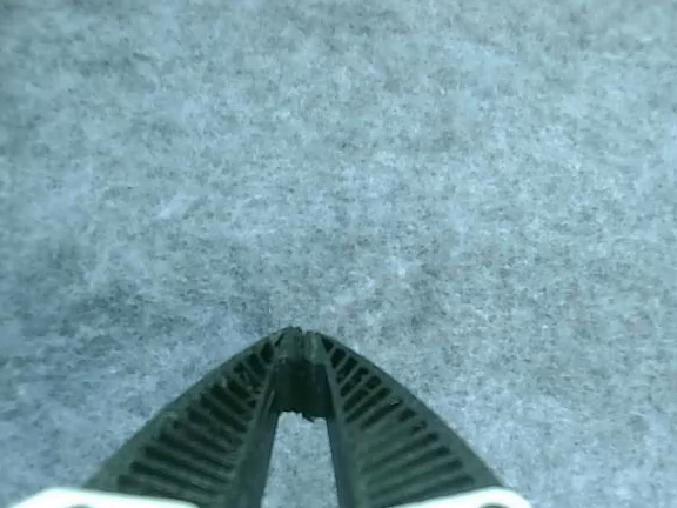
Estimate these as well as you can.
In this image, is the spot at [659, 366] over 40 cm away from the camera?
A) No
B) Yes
A) No
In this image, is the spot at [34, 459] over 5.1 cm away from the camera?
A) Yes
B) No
A) Yes
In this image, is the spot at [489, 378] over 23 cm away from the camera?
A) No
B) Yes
A) No
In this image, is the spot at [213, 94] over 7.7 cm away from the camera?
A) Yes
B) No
A) Yes
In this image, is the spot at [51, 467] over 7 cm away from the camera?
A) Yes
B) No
A) Yes
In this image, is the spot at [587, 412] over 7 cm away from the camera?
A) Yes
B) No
A) Yes
